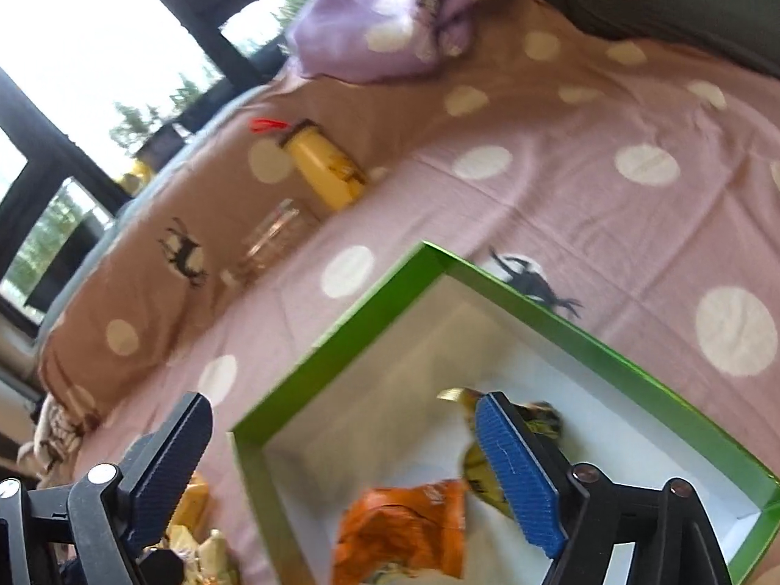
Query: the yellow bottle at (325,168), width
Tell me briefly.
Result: Just about 6.3 cm.
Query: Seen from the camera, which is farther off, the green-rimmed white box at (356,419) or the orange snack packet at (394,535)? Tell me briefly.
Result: My answer is the green-rimmed white box.
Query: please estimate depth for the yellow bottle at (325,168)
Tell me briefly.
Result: It's about 49.1 cm away.
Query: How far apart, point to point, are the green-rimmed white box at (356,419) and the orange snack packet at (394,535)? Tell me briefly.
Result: Roughly 12.4 cm.
